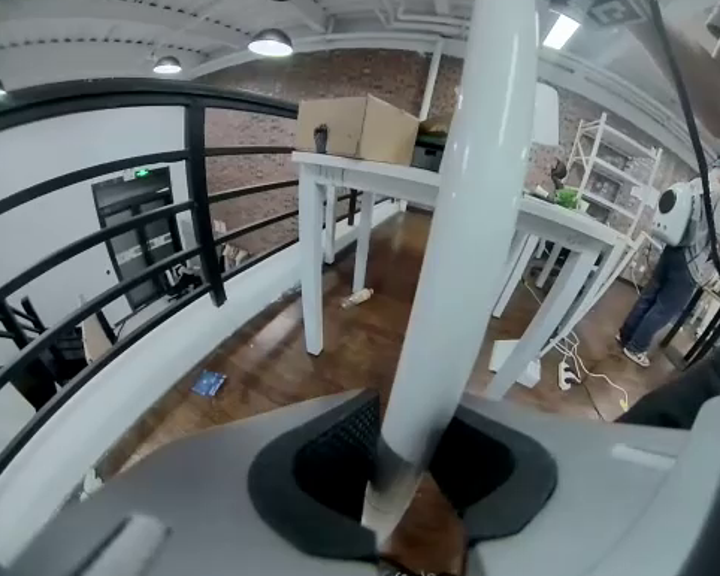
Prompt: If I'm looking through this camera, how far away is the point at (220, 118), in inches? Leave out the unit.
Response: 138.3

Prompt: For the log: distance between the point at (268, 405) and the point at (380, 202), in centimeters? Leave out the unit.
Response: 281.6

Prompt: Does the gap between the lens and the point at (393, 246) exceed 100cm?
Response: Yes.

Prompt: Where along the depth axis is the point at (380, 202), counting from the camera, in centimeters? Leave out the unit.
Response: 296.9

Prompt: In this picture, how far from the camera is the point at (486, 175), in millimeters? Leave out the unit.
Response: 56

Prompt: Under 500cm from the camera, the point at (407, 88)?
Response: Yes.

